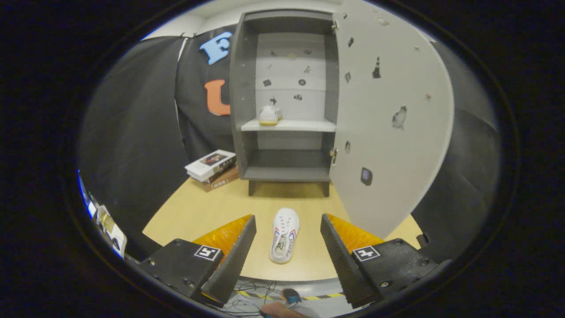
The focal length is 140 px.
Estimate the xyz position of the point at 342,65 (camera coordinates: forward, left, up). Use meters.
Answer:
(0.315, -0.170, 0.347)

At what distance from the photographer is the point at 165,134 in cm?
74.8

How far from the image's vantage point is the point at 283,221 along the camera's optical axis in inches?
16.49

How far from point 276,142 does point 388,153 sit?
24.23 inches

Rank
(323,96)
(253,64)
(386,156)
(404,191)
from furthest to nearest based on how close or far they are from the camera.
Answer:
1. (323,96)
2. (253,64)
3. (386,156)
4. (404,191)

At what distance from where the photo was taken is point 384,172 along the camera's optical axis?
23.1 cm

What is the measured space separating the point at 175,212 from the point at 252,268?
1.491 ft

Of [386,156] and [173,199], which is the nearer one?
[386,156]

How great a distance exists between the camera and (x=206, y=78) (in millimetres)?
728

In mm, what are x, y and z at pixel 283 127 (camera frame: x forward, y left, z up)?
(480, 14, 147)

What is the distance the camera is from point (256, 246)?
388mm

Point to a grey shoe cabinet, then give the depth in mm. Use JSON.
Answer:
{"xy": [241, 88], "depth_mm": 444}

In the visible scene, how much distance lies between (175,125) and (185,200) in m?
0.68

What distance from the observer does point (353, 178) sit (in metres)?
0.37

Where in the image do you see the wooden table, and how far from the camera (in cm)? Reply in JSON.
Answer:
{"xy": [194, 211], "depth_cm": 50.6}

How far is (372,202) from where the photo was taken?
269mm

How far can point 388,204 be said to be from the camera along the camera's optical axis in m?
0.21

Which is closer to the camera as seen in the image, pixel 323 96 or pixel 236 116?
pixel 236 116

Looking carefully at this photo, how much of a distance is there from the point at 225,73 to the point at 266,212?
1.00 meters
